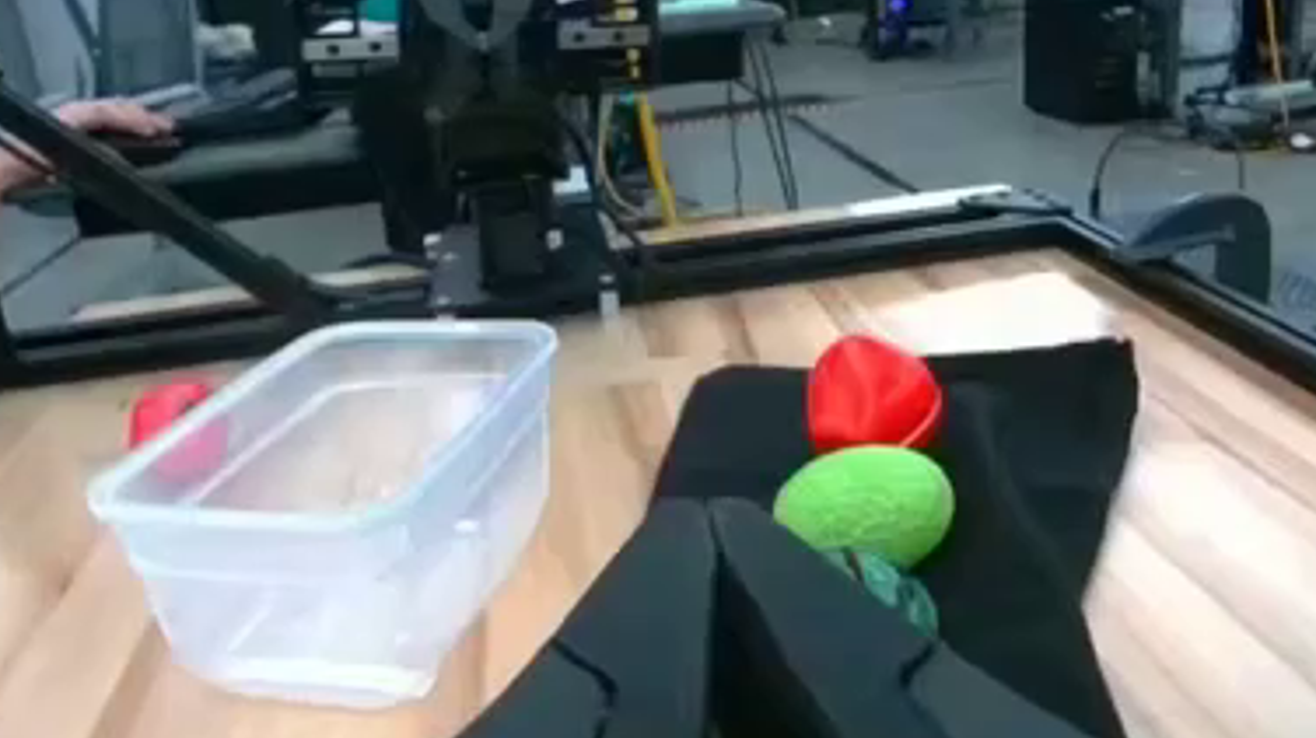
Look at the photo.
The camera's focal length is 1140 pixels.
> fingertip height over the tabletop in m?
0.189 m
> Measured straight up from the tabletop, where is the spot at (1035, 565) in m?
0.019 m
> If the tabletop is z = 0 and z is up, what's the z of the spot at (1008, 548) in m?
0.019 m
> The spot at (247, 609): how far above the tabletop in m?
0.045 m
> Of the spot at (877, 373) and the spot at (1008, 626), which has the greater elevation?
the spot at (877, 373)
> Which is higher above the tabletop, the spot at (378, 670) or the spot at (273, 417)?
the spot at (273, 417)
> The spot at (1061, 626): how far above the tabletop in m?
0.017 m
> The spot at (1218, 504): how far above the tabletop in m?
0.000 m
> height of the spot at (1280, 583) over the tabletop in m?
0.000 m
